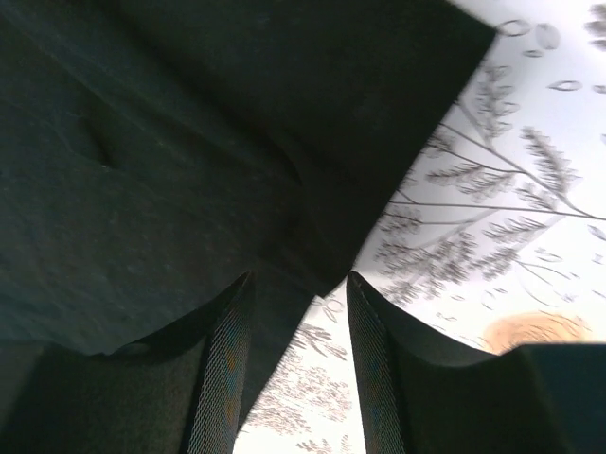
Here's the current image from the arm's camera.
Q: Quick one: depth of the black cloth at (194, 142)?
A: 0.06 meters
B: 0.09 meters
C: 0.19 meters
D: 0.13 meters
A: D
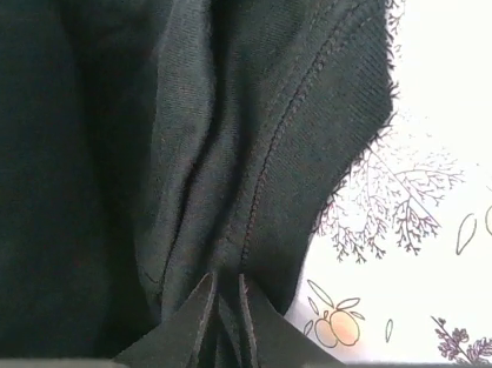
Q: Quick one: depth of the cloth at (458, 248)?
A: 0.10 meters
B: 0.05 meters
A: A
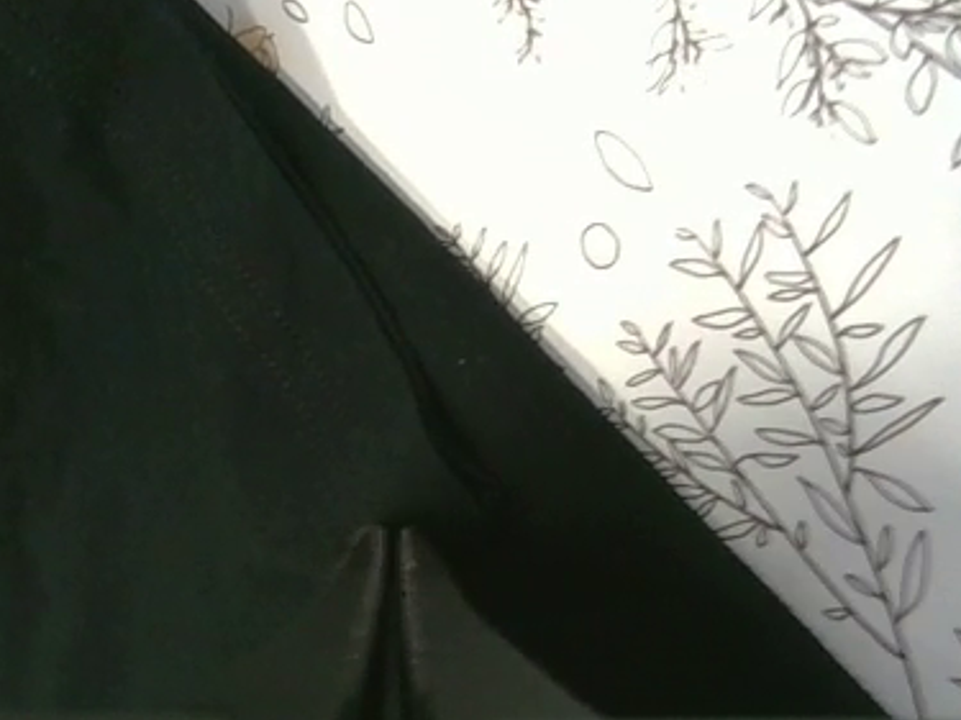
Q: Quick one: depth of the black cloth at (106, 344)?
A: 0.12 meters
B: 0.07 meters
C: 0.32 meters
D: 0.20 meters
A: D
